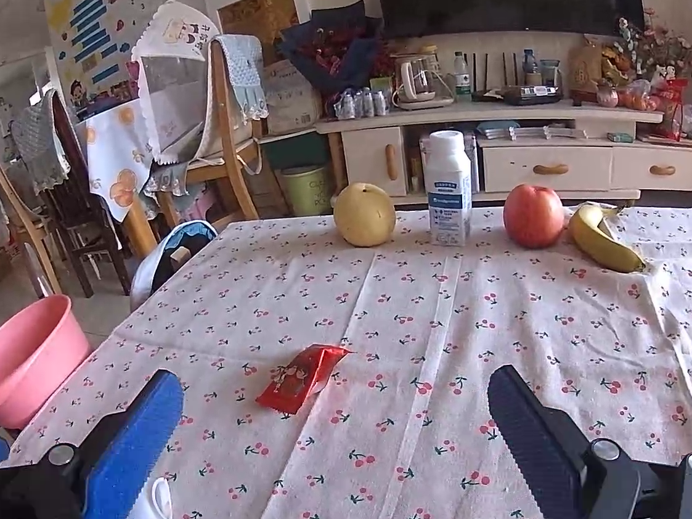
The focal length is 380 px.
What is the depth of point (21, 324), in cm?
43.0
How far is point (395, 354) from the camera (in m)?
0.318
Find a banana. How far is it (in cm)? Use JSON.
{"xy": [604, 236], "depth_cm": 34.6}
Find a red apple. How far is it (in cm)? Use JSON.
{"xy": [533, 214], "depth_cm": 39.1}
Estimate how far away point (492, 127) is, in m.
1.326
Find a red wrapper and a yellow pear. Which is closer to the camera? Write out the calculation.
Red wrapper: at (300, 378), depth: about 28.7 cm
Yellow pear: at (363, 214), depth: about 46.4 cm
Depths: 28.7 < 46.4
Closer: red wrapper
